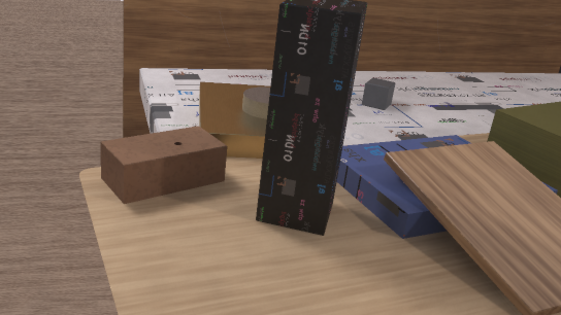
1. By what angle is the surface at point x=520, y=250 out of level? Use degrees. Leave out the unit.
12
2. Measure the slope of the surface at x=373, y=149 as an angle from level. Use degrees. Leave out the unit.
0
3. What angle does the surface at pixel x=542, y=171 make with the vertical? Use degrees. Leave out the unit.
0
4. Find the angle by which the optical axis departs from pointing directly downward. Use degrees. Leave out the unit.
66
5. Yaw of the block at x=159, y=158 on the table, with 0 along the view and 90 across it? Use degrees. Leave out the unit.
50
